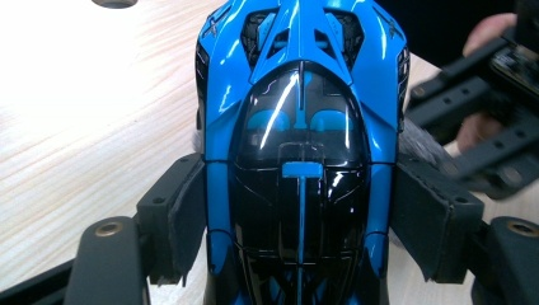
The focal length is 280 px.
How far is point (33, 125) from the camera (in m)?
0.20
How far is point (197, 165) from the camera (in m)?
0.08
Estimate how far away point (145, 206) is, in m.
0.06
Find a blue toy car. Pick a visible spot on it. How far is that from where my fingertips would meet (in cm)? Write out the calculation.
Where the fingertips would meet: at (293, 170), depth ≈ 11.4 cm
Blue toy car: at (304, 60), depth ≈ 7.8 cm
Ahead = object depth − fingertip depth = 7.8 − 11.4 = -3.6 cm
Right of the fingertips ≈ 0.0 cm
Down from the fingertips ≈ -3.4 cm
Distance = √(ahead² + right² + down²) = √((-3.6)² + 0.0² + (-3.4)²) = 5.0 cm
